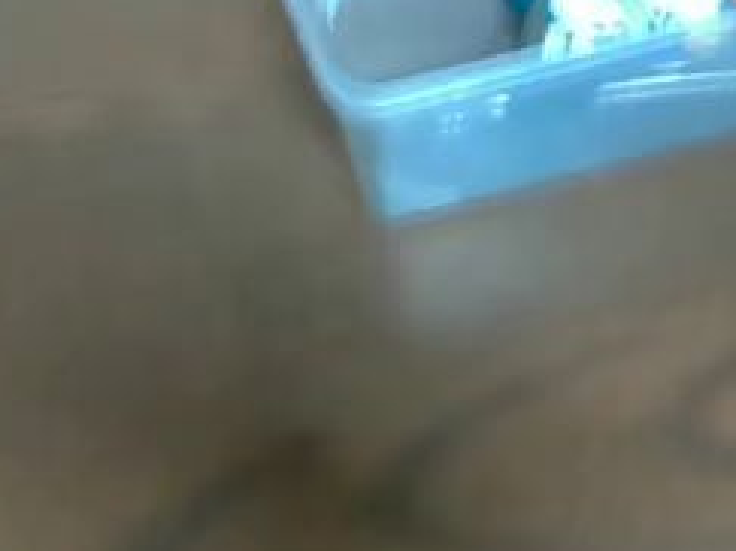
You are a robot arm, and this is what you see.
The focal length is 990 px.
In camera coordinates, point (258, 89) has a depth of 47.2 cm.
distance from point (419, 328) to point (268, 177) is roughly 10.3 cm
Point (371, 143) appears at a camera distance of 36.6 cm.
The depth at point (268, 177) is 44.6 cm.
Given point (56, 349) and point (504, 28), the farther one from the lens is point (504, 28).
Point (419, 328) is at a depth of 40.3 cm.
